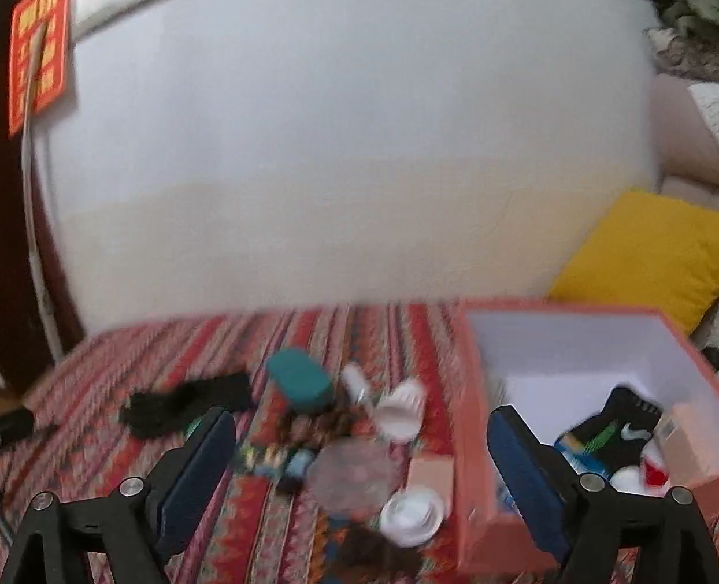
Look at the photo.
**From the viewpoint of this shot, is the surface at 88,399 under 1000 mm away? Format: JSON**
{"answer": true}

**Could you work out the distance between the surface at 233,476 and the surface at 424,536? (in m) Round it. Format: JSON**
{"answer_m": 0.25}

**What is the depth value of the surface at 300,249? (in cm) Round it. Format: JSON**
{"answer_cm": 79}

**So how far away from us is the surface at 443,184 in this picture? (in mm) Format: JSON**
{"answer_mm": 725}

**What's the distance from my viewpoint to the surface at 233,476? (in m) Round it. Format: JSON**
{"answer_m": 0.39}

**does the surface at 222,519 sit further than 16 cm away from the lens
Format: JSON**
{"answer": true}

